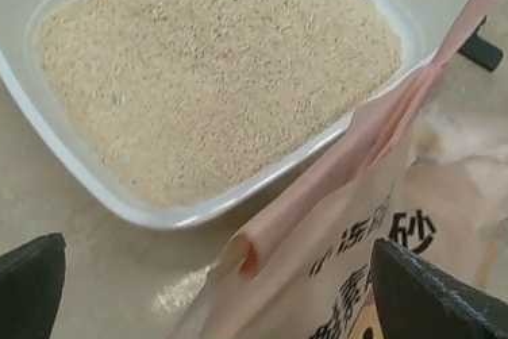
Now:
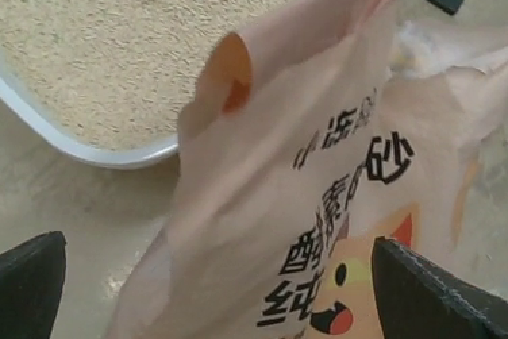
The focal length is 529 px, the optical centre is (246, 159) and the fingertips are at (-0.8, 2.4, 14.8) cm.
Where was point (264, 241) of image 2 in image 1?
[284, 337]
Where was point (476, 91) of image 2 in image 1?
[494, 177]
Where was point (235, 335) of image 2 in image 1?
out of view
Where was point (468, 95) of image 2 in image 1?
[486, 181]
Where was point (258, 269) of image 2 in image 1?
out of view
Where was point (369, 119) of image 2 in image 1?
[383, 220]
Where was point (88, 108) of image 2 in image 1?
[141, 166]
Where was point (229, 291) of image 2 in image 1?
out of view
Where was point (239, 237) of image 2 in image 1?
out of view
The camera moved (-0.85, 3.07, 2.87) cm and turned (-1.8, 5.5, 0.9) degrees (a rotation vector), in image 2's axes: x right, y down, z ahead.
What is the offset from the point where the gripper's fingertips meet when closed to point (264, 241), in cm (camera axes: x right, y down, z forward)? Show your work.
In image 1: (284, 337)
Lens distortion: small
Without the rotation = (284, 337) rotated by (1.8, -5.5, -0.9) degrees = (236, 318)
Disparity in y = 318 - 241 = 77 px
Pixels from centre = 318 - 159 = 159 px
Depth = (focal length * move down - pixels from centre * move ahead) / disparity = (529 * 3.07 - 159 * 2.87) / 77 = (1624.03 - 456.33) / 77 = 1167.7 / 77 = 15.2 cm
Right of the camera = (x - centre x) * depth / focal length = (264 - 246) * 15.2 / 529 = 0.5 cm
Down from the camera = (y - centre y) * depth / focal length = (241 - 159) * 15.2 / 529 = 2.4 cm
Offset = (right, down, depth) - fingertips = (0.5, 2.4, 15.2) - (-0.8, 2.4, 14.8) = (1.3, 0.0, 0.4) cm
Would closing now pinch that exact spot? yes
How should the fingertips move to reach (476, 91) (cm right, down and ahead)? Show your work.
In image 1: (494, 177)
Lens distortion: small
Without the rotation = (494, 177) rotated by (1.8, -5.5, -0.9) degrees = (435, 157)
Disparity in y = 157 - 91 = 66 px
Pixels from centre = 157 - 159 = -2 px
Depth = (focal length * move down - pixels from centre * move ahead) / disparity = (529 * 3.07 - (-2) * 2.87) / 66 = (1624.03 - (-5.74)) / 66 = 1629.77 / 66 = 24.7 cm
Right of the camera = (x - centre x) * depth / focal length = (476 - 246) * 24.7 / 529 = 10.7 cm
Down from the camera = (y - centre y) * depth / focal length = (91 - 159) * 24.7 / 529 = -3.2 cm
Offset = (right, down, depth) - fingertips = (10.7, -3.2, 24.7) - (-0.8, 2.4, 14.8) = (11.5, -5.6, 9.9) cm
Would closing now pinch that exact spot? no
